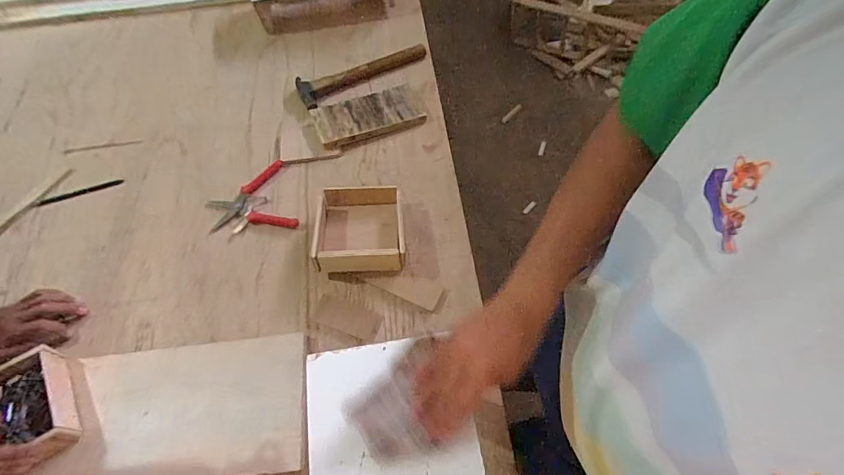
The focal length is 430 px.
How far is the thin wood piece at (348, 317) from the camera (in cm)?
69.2
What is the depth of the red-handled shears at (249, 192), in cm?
79.8
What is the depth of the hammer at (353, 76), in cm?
93.9
